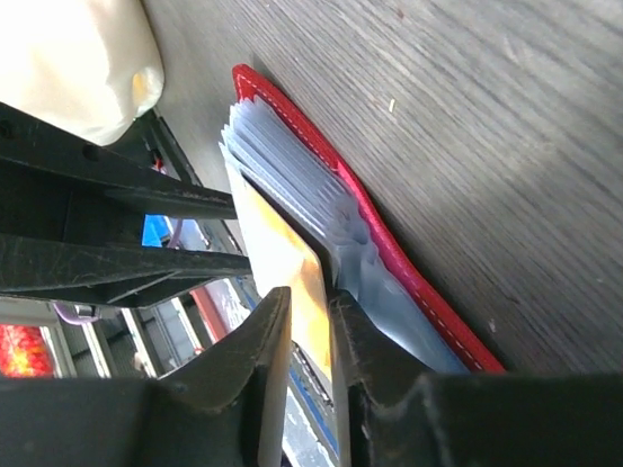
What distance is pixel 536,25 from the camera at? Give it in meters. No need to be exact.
Roughly 0.06 m.
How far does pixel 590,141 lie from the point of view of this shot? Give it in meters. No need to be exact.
Roughly 0.06 m.
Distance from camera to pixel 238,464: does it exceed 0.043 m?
Yes.
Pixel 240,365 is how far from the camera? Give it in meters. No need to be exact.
Roughly 0.08 m.
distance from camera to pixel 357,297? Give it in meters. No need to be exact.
Roughly 0.14 m.
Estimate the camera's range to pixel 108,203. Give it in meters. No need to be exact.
Roughly 0.23 m.
